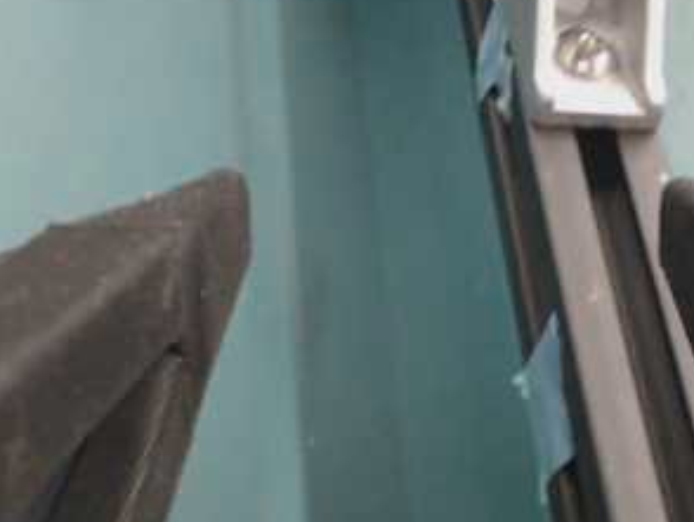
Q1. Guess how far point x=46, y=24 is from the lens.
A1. 10.1 in

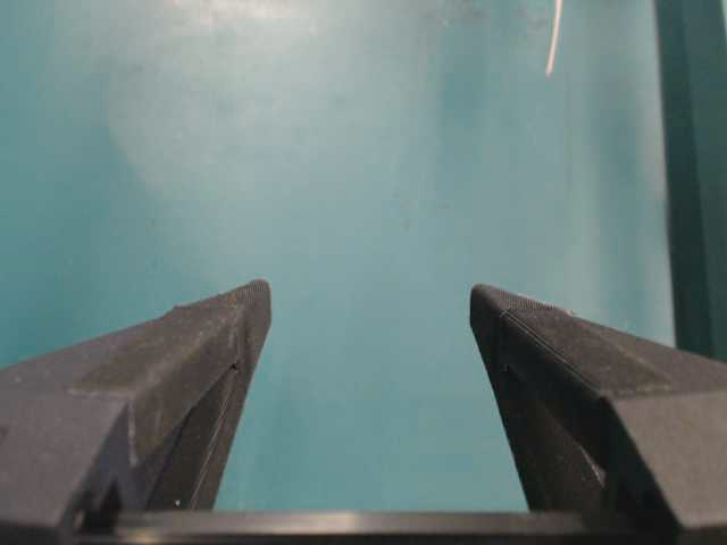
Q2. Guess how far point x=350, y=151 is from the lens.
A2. 11.4 in

